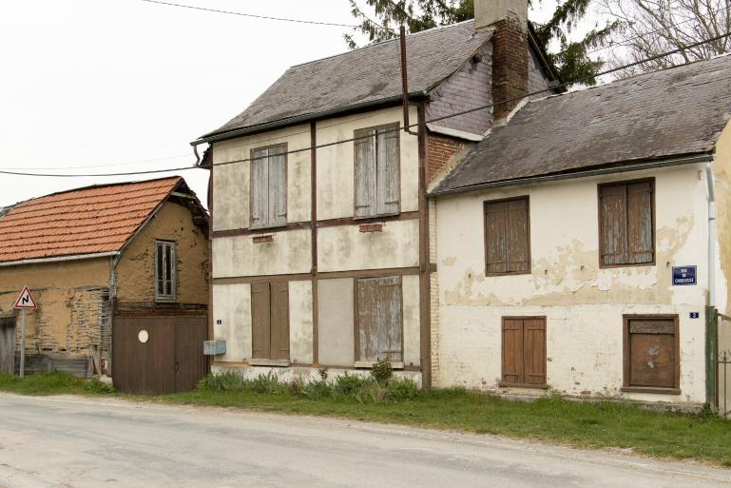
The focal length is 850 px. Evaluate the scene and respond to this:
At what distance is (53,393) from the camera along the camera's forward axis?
22727mm

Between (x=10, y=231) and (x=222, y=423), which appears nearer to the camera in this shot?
(x=222, y=423)

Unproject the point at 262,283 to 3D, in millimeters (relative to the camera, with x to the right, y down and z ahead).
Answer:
(-2550, 971, 21300)

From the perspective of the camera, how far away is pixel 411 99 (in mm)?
18562

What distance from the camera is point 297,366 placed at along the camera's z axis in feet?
66.9

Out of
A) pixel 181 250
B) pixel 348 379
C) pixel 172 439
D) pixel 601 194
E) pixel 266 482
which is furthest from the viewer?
pixel 181 250

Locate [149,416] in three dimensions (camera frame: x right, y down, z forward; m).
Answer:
(-4.24, 3.38, 16.92)

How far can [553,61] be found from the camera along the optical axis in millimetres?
31788

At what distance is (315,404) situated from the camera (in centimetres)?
1732

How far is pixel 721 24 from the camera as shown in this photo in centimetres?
2438

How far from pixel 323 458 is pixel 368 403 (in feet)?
19.4

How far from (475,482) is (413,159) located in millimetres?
10162

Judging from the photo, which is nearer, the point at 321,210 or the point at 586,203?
the point at 586,203

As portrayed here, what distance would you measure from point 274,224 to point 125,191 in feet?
24.6

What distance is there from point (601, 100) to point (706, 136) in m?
4.51

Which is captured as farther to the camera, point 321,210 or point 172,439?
point 321,210

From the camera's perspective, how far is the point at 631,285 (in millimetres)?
15126

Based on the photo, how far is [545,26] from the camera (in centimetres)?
3161

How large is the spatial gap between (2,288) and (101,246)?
5.06m

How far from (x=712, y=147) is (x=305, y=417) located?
8761 millimetres

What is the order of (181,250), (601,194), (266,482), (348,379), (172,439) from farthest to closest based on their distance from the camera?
1. (181,250)
2. (348,379)
3. (601,194)
4. (172,439)
5. (266,482)

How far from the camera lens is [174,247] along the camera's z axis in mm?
25787

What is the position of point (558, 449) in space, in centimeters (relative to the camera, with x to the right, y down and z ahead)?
(271, 288, 1177)
